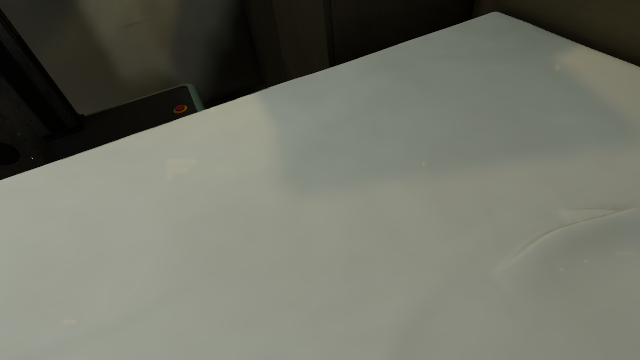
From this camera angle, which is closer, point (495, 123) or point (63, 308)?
point (63, 308)

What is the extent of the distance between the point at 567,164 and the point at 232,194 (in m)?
0.49

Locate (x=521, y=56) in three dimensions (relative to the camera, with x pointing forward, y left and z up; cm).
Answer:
(71.0, -40.9, 25.1)

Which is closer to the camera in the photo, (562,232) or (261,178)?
(562,232)

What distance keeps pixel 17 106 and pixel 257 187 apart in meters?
1.01

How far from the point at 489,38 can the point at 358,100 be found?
359mm

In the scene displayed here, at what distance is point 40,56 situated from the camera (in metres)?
1.31

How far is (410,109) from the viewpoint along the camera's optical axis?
0.63 m

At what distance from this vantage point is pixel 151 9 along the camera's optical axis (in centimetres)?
137.3

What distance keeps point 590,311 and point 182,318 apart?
1.441 ft

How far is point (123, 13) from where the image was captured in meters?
1.34

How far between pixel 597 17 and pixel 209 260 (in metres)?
0.85

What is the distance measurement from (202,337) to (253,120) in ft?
1.29

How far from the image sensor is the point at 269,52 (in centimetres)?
141.1

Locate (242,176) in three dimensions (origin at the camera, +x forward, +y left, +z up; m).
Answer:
(0.553, 0.123, 0.006)

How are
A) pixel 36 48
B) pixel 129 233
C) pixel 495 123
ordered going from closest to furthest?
pixel 129 233 < pixel 495 123 < pixel 36 48

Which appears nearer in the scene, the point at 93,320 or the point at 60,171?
the point at 93,320

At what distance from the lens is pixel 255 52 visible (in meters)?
1.66

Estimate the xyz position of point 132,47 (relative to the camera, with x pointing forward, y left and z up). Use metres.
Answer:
(1.427, 0.766, 0.541)

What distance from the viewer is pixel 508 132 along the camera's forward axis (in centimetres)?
55.7

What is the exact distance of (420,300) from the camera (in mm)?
384

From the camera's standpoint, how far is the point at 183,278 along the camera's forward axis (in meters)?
0.44

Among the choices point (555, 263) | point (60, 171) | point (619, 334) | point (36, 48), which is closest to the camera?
point (619, 334)
